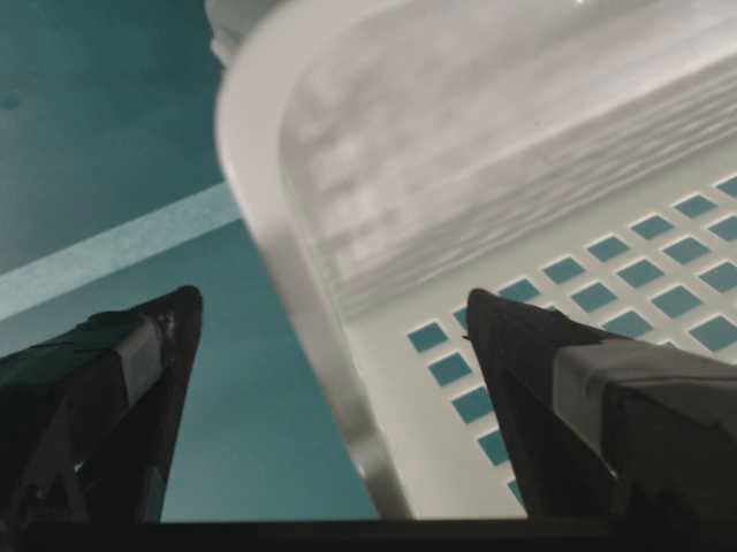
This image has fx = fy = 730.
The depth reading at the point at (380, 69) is 21 cm.
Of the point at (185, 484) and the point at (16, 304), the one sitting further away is the point at (185, 484).
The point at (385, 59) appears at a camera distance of 21 cm.
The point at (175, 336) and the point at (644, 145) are 17 cm apart.
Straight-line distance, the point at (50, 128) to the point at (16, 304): 5 cm.
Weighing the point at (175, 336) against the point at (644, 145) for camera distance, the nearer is the point at (175, 336).
